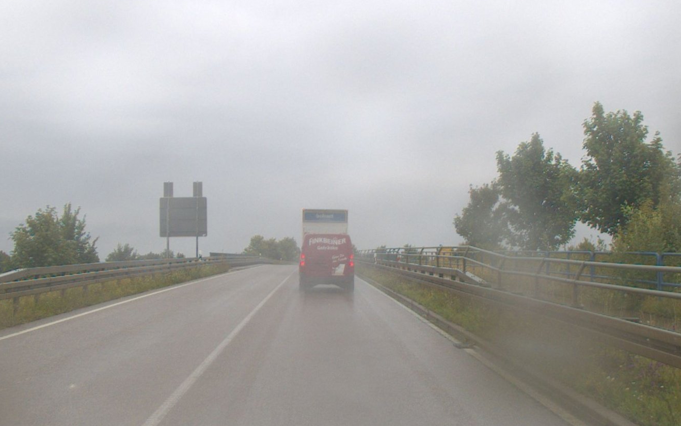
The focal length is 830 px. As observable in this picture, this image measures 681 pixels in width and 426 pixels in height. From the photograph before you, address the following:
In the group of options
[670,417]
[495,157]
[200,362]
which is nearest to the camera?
[670,417]

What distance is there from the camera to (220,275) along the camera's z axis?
43438mm

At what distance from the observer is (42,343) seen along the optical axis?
12340 millimetres

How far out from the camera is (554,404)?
26.5 ft

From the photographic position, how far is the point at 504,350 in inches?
458

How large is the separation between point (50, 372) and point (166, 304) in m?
11.0

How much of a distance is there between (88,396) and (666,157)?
23976 mm

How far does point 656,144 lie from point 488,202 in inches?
1303

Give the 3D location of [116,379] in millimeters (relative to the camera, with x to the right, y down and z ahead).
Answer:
(-2508, 1779, 9247)

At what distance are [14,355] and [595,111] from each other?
852 inches

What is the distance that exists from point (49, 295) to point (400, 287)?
11.2 m

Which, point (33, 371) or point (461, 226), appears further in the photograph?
point (461, 226)

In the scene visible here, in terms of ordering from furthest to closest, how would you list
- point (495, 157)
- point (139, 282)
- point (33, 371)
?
point (495, 157)
point (139, 282)
point (33, 371)

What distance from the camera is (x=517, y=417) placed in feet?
24.1

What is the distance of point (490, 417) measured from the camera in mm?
7466

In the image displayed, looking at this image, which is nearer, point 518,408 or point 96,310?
point 518,408

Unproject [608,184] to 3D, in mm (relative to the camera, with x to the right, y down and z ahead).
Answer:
(8505, -859, 26640)

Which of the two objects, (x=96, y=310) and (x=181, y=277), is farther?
(x=181, y=277)

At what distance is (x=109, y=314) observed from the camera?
57.8 ft

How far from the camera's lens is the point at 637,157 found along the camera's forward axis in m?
26.8

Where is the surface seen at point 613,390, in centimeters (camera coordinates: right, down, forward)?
(259, 161, 789)

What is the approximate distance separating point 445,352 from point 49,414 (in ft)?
20.5

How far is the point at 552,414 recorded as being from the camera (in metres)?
7.56
